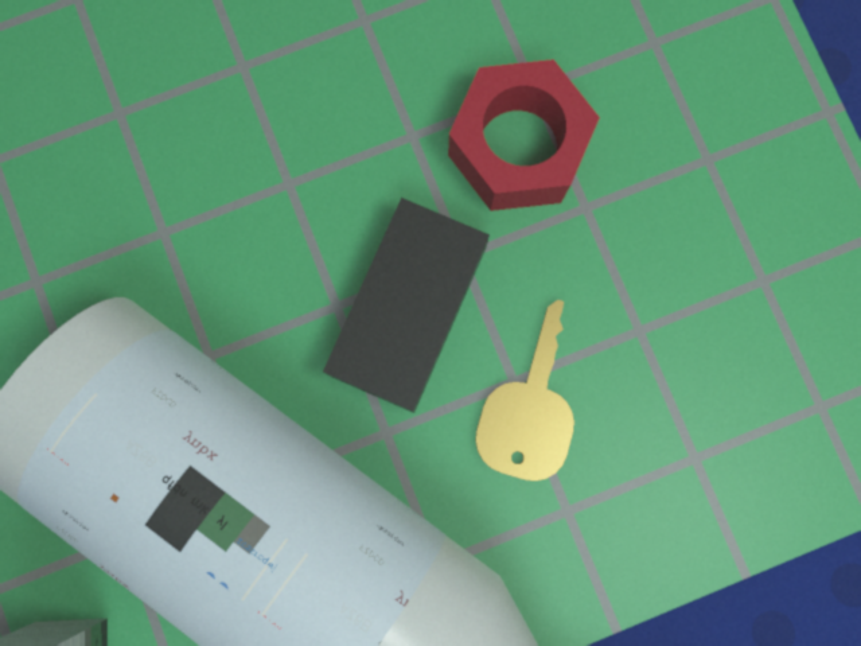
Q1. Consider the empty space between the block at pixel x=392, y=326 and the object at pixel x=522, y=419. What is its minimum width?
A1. 2 centimeters

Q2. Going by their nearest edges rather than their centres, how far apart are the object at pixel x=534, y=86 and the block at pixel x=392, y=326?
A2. 1 centimeter

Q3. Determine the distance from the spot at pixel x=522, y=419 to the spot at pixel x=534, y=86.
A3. 10 centimeters

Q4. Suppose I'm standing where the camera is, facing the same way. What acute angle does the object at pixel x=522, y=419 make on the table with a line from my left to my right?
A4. 74°

